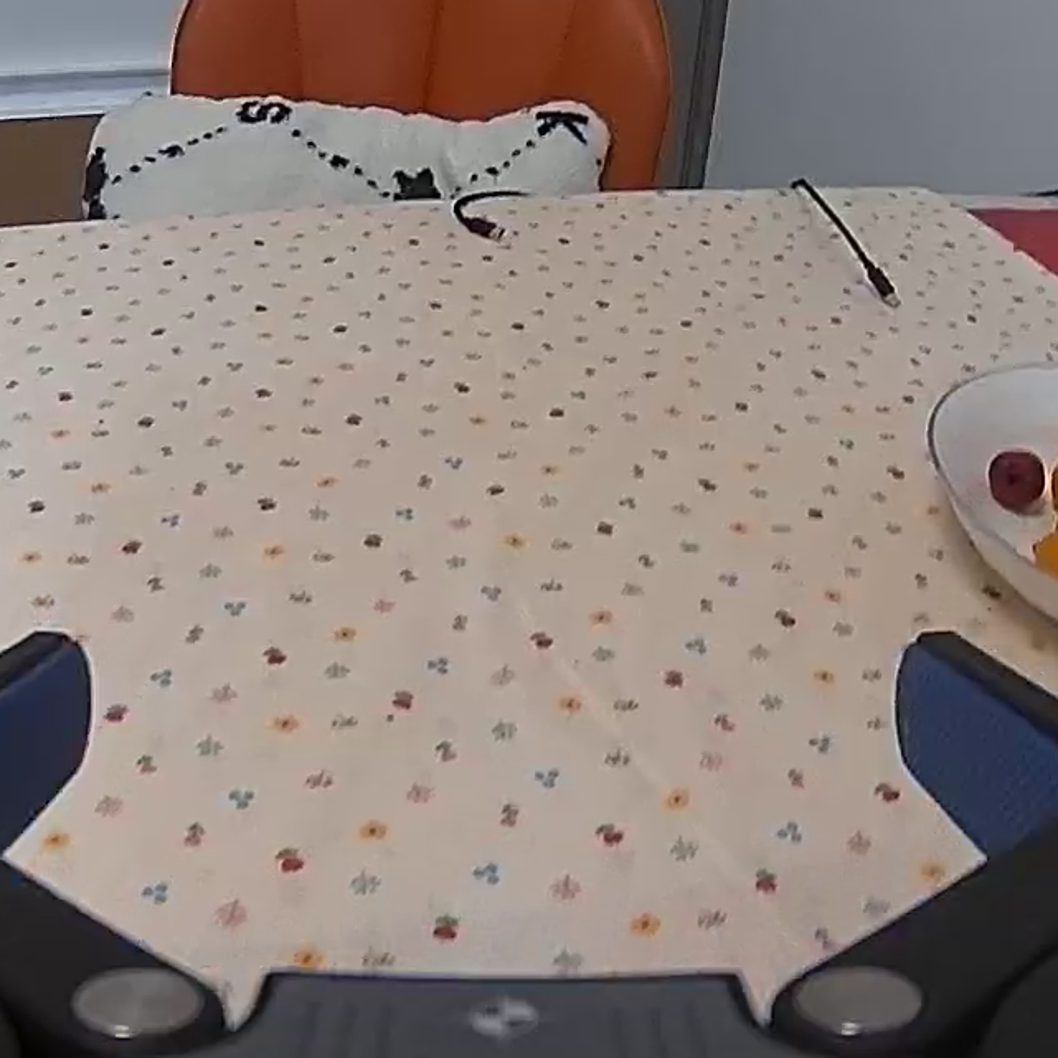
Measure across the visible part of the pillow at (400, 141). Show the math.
Actual size ≈ 47.7 cm
Edges: (90, 159), (607, 130)
Apparent size = √((607 - 90)² + (159 - 130)²) = 518 px
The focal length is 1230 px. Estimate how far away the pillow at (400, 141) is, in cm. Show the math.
Distance from the camera = focal length · actual size / apparent size = 1230 · 47.7 / 518 = 113.3 cm
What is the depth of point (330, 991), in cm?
6.0
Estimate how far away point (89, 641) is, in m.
0.385
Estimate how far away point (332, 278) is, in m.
0.663
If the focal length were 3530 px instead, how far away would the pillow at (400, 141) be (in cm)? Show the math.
Distance from the camera = focal length · actual size / apparent size = 3530 · 47.7 / 518 = 325.1 cm
